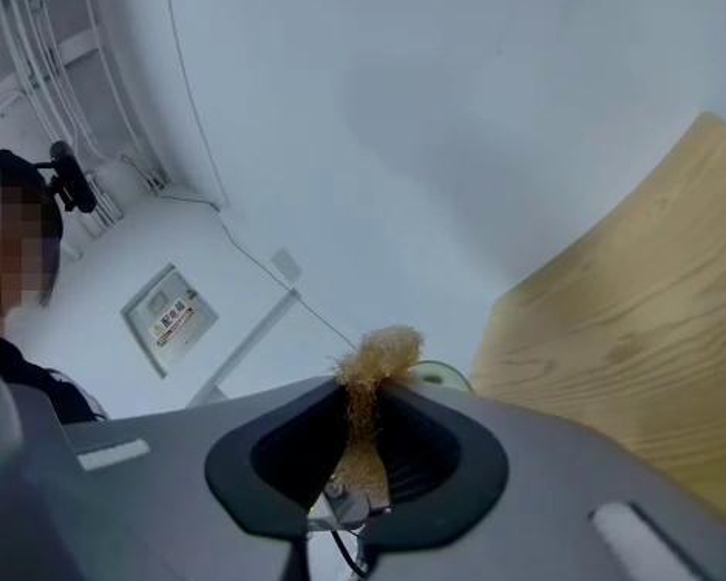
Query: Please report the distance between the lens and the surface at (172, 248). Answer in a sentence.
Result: I'd say 51.1 inches.
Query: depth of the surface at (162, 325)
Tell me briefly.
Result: Maybe 44.1 inches.
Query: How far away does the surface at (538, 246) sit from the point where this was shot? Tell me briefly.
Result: 17.3 inches, roughly.
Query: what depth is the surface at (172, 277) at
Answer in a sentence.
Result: I'd estimate 48.8 inches.
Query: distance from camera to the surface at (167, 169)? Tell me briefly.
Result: Depth: 55.0 inches.
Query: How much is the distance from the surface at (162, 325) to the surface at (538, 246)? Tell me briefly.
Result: Just about 68.1 inches.
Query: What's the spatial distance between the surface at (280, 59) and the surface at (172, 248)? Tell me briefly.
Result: About 57.3 inches, straight-line.
